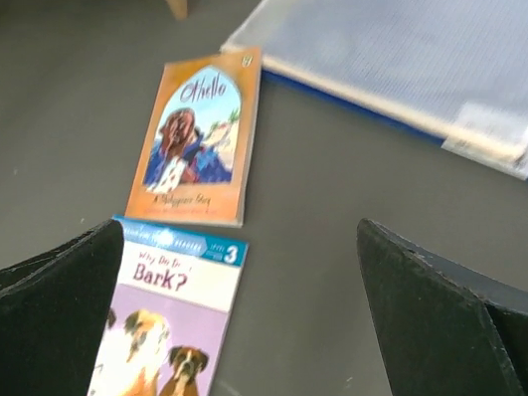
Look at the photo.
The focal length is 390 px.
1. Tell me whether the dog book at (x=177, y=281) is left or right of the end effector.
Left.
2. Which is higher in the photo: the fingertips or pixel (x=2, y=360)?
The fingertips.
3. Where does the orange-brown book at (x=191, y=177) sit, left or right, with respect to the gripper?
Left.
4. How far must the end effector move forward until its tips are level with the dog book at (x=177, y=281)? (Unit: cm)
7.9 cm.
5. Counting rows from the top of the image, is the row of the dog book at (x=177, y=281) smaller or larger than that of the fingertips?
Larger.
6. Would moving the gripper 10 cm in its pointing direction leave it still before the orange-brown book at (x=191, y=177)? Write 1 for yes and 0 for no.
1
